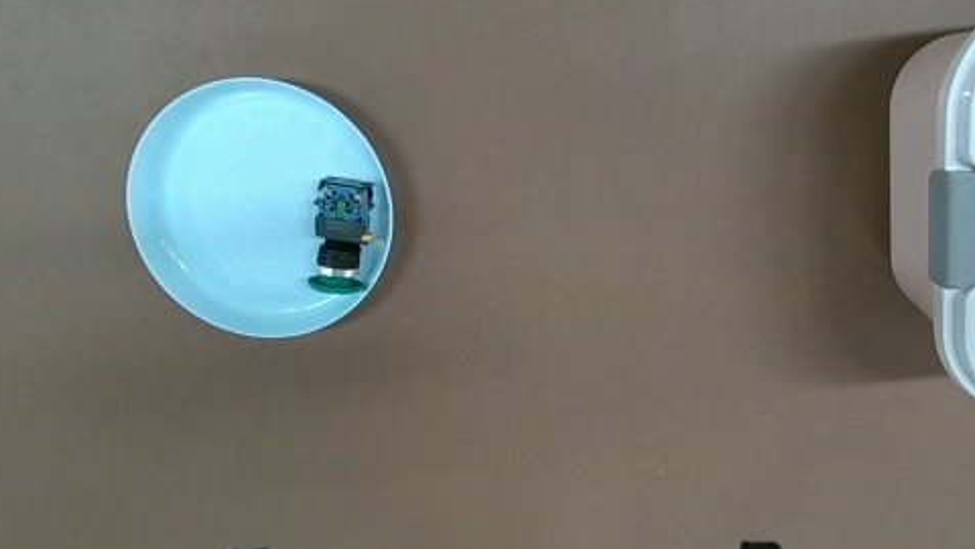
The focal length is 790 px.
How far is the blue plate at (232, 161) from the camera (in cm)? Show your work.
Real size ≈ 18.6 cm
Opposite edges: (163, 110), (357, 304)
Size in the image = √((357 - 163)² + (304 - 110)²) = 274 px
Depth = focal length · real size / size in the image = 790 · 18.6 / 274 = 53.6 cm
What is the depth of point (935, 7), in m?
0.536
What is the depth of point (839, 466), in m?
0.625
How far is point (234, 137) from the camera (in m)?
0.550
